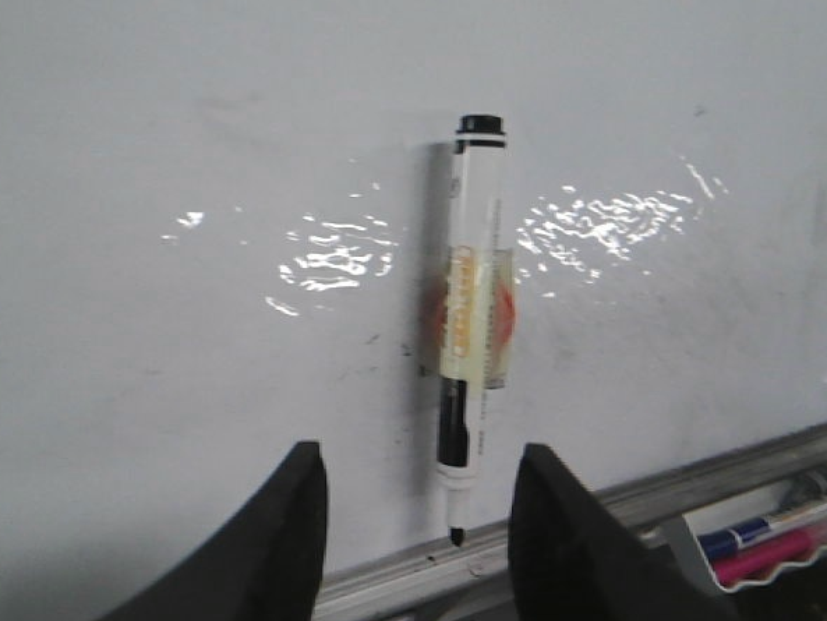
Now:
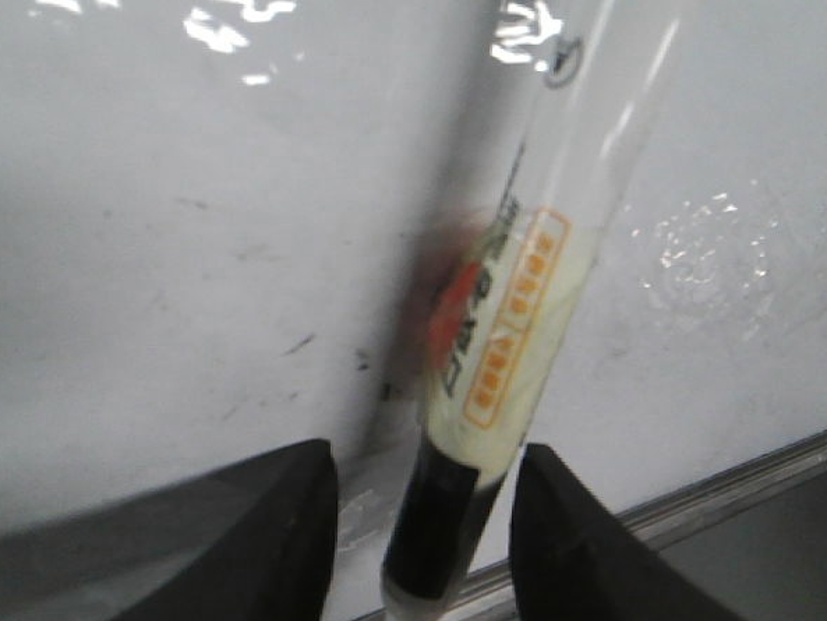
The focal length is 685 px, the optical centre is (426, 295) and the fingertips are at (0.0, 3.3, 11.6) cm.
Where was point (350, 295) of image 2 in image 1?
[393, 312]
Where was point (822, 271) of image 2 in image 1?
[712, 297]
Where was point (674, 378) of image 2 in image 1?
[620, 375]
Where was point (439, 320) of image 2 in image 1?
[437, 315]
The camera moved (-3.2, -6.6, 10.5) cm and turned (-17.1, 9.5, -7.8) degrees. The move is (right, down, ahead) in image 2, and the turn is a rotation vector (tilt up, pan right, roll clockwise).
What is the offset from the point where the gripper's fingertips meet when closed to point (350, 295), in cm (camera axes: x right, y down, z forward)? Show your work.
Same point in image 1: (393, 312)
Lens distortion: small
With the camera's turn undone = (393, 312) rotated by (17.1, -9.5, 7.8) degrees = (285, 88)
Parallax in y = 88 - 295 = -207 px
Pixels from centre = 88 - 295 = -207 px
Depth = (focal length * move down - pixels from centre * move ahead) / parallax = (685 * (-6.6) - (-207) * 10.5) / (-207) = (-4521 - (-2173.5)) / (-207) = -2347.5 / (-207) = 11.3 cm
Right of the camera = (x - centre x) * depth / focal length = (350 - 426) * 11.3 / 685 = -1.3 cm
Down from the camera = (y - centre y) * depth / focal length = (295 - 295) * 11.3 / 685 = 0.0 cm
Offset = (right, down, depth) - fingertips = (-1.3, 0.0, 11.3) - (0.0, 3.3, 11.6) = (-1.3, -3.3, -0.3) cm
Between the fingers? no
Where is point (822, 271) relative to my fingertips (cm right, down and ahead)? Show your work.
Same point in image 1: (712, 297)
Lens distortion: small
With the camera's turn undone = (712, 297) rotated by (17.1, -9.5, 7.8) degrees = (604, 124)
Parallax in x = 604 - 822 = -218 px
Pixels from centre = 604 - 426 = 178 px
Depth = (focal length * move right - pixels from centre * move ahead) / parallax = (685 * (-3.2) - 178 * 10.5) / (-218) = (-2192 - 1869) / (-218) = -4061 / (-218) = 18.6 cm
Right of the camera ~ 10.6 cm
Down from the camera ~ -0.6 cm
Offset = (right, down, depth) - fingertips = (10.6, -0.6, 18.6) - (0.0, 3.3, 11.6) = (10.6, -3.9, 7.0) cm
Between the fingers? no
